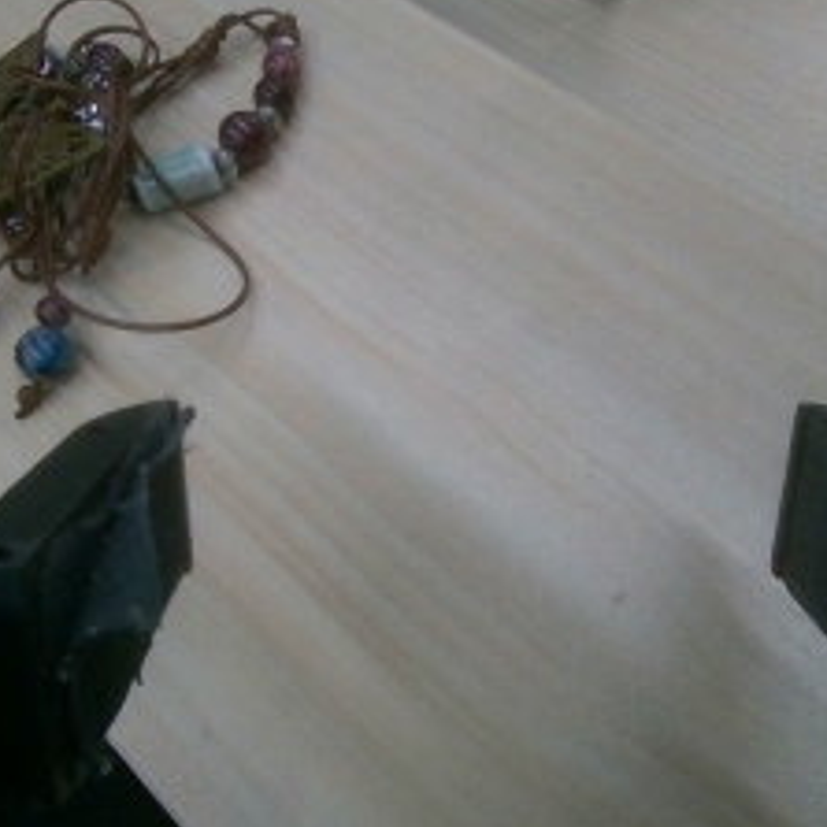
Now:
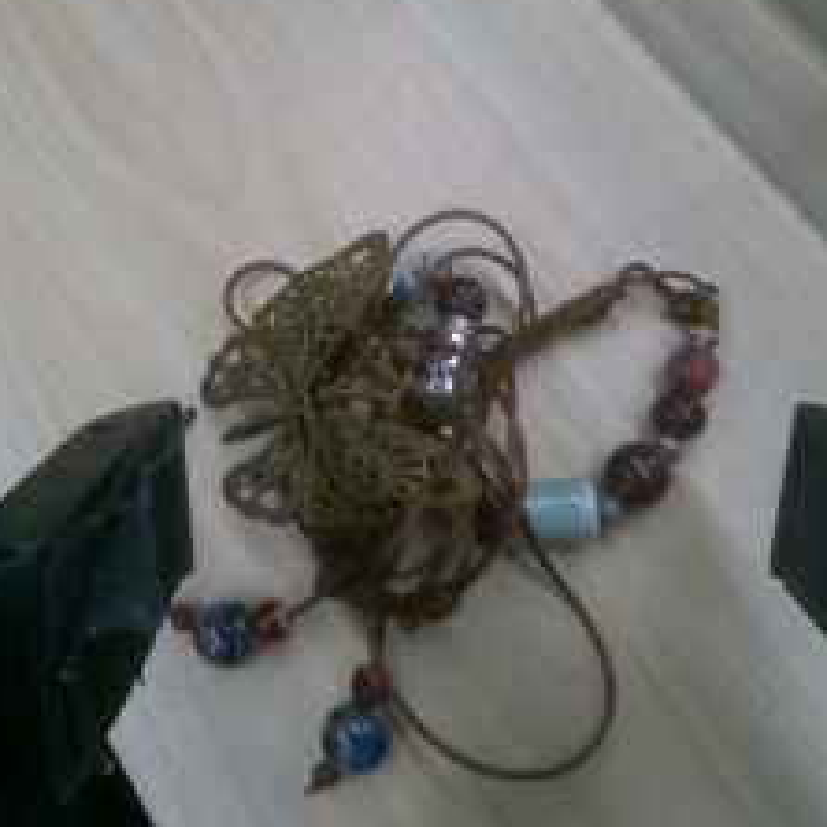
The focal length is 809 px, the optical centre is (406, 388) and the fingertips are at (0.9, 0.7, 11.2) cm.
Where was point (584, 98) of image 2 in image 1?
out of view
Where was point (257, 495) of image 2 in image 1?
out of view
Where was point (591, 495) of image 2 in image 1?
[206, 149]
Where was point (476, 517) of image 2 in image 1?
[107, 162]
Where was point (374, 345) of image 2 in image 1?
[33, 85]
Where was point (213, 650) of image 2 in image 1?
out of view
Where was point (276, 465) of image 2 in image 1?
out of view
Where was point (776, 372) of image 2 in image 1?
[352, 65]
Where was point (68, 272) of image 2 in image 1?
out of view
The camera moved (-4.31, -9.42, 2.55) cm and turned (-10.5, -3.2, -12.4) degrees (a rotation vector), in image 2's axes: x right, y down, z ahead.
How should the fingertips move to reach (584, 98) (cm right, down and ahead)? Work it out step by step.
In image 1: out of view, so can't triangulate
Estimated depth ≈ 14.2 cm
Right of the camera = (x − centre x) × depth ÷ focal length = (584 − 406) × 14.2 ÷ 809 = 3.1 cm
Down from the camera = (y − centre y) × depth ÷ focal length = (98 − 388) × 14.2 ÷ 809 = -5.1 cm
Offset = (right, down, depth) − fingertips = (3.1, -5.1, 14.2) − (0.9, 0.7, 11.2) = (2.2, -5.8, 3.0) cm
Between the fingers? no
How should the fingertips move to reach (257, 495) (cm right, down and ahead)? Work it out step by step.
In image 1: out of view, so can't triangulate
Estimated depth ≈ 11.8 cm
Right of the camera = (x − centre x) × depth ÷ focal length = (257 − 406) × 11.8 ÷ 809 = -2.2 cm
Down from the camera = (y − centre y) × depth ÷ focal length = (495 − 388) × 11.8 ÷ 809 = 1.6 cm
Offset = (right, down, depth) − fingertips = (-2.2, 1.6, 11.8) − (0.9, 0.7, 11.2) = (-3.1, 0.9, 0.6) cm
Between the fingers? maybe
